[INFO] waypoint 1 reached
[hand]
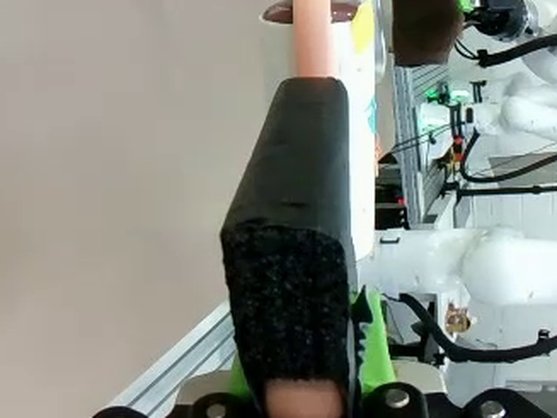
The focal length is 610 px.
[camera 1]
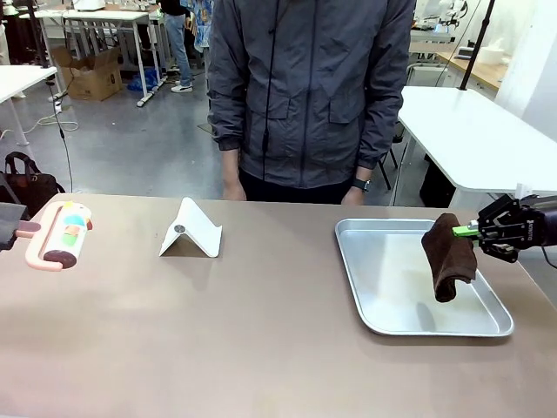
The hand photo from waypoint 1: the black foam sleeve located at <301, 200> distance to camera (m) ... 0.101
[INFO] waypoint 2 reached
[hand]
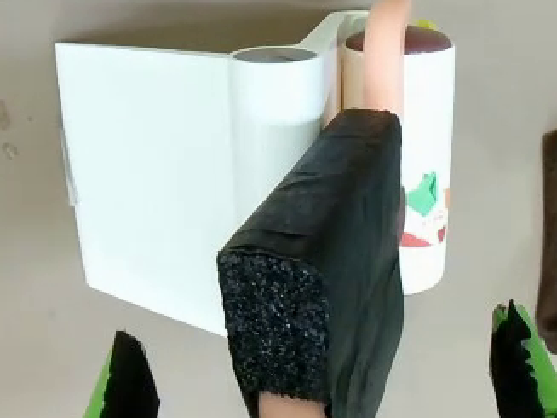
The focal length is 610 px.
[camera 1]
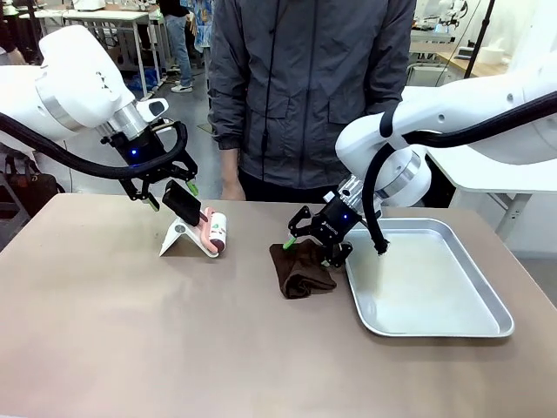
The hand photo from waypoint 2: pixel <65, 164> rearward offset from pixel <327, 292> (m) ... 0.125
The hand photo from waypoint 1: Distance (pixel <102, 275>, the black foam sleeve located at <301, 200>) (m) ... 0.336
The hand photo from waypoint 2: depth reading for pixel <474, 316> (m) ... 0.361
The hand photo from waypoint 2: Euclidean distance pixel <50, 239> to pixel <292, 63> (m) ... 0.141
